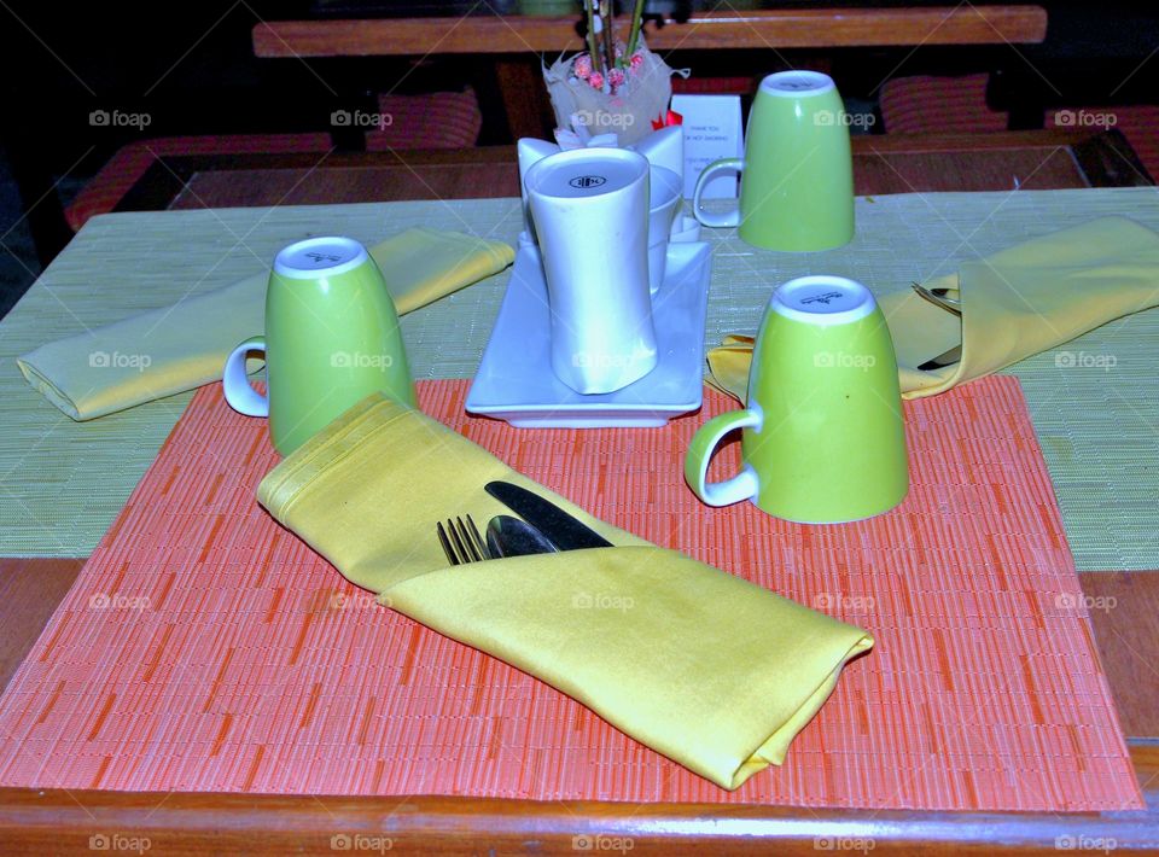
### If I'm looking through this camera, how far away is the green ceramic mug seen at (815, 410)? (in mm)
That's 751 mm.

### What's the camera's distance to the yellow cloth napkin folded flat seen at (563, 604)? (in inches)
It's about 27.5 in away.

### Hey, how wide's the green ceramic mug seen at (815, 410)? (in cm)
Something like 8.2 cm.

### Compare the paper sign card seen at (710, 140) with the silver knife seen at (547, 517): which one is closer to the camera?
The silver knife is closer to the camera.

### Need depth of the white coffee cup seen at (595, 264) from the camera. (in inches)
The camera is 31.9 in from the white coffee cup seen at (595, 264).

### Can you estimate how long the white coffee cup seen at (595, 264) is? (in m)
Best guess, 0.110 m.

